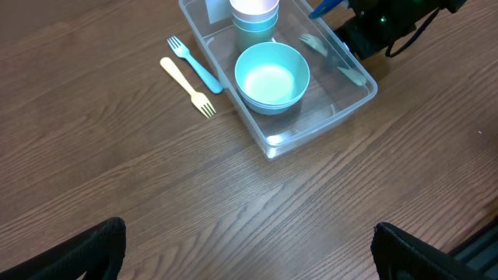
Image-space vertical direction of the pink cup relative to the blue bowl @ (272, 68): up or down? Up
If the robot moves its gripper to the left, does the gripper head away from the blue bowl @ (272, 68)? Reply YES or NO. YES
